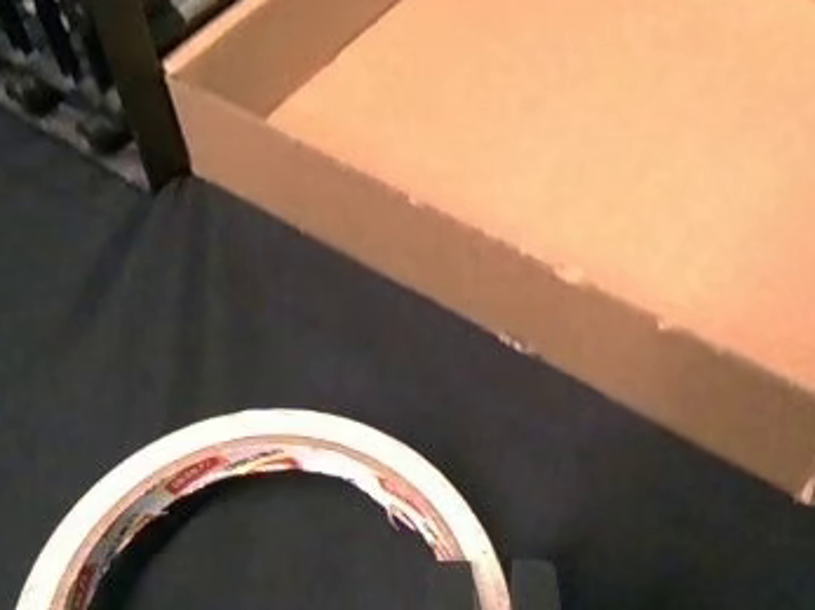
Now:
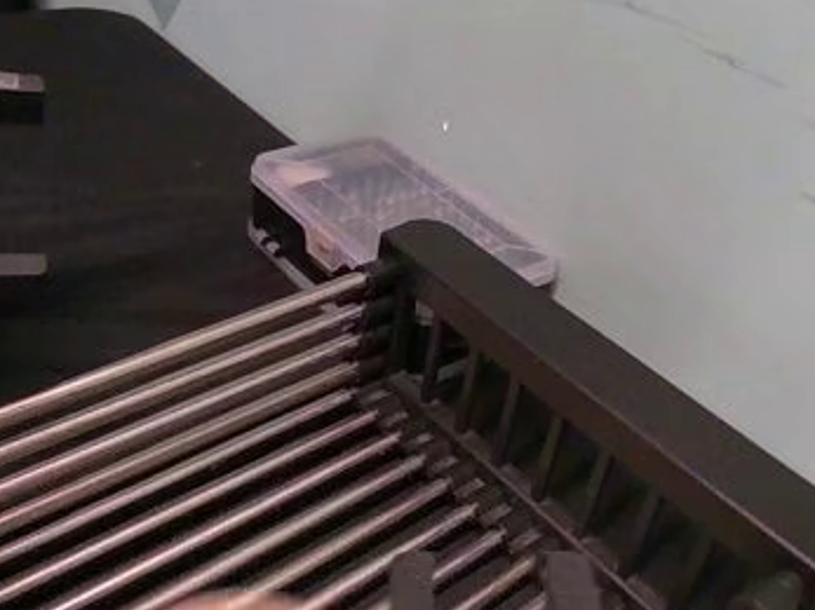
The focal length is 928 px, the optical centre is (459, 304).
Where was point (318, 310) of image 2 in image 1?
out of view
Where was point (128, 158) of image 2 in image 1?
out of view
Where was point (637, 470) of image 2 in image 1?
out of view
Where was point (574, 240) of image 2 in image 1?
out of view
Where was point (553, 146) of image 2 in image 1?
out of view
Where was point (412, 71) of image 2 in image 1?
out of view
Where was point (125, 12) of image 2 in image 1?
out of view
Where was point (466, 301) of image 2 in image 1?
out of view
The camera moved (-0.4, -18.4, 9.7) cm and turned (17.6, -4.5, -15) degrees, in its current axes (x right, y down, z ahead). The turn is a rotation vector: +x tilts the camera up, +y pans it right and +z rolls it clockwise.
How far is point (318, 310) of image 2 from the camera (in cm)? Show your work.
Same point in image 1: out of view, so can't triangulate
Depth ~ 38.1 cm
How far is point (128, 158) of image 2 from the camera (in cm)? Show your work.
Same point in image 1: out of view, so can't triangulate
Depth ~ 59.5 cm
